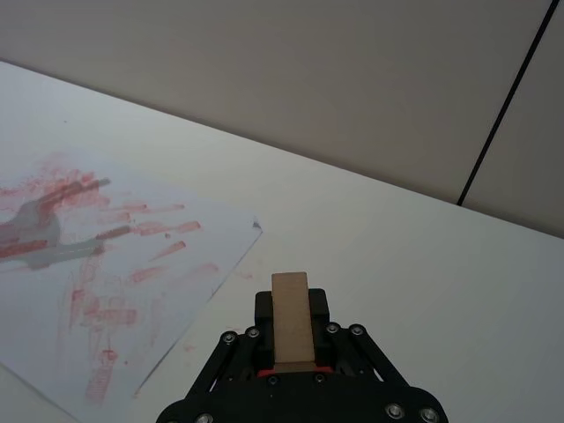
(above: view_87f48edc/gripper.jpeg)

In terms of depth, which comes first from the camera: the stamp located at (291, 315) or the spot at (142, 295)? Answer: the stamp located at (291, 315)
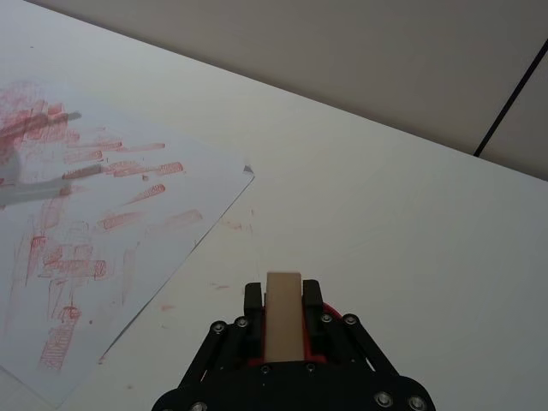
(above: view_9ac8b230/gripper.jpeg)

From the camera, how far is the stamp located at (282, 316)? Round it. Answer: 15cm
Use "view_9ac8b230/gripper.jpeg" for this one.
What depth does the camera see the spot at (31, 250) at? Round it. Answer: 23cm
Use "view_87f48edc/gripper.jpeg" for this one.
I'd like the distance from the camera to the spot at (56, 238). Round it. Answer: 32cm
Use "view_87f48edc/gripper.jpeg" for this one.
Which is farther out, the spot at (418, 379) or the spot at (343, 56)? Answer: the spot at (343, 56)
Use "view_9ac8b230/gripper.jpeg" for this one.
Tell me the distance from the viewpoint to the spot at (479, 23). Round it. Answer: 27cm
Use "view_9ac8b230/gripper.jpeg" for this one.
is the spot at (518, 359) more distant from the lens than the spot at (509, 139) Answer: no
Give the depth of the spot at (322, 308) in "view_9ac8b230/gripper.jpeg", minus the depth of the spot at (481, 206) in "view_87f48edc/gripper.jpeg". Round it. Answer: -23cm
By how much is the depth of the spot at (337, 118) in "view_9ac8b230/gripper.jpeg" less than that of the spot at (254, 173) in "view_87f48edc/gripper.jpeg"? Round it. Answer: 5cm
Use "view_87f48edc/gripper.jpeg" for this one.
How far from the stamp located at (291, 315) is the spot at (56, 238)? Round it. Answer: 27cm
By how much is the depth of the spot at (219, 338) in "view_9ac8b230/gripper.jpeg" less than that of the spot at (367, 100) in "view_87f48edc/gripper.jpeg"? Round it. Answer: 23cm
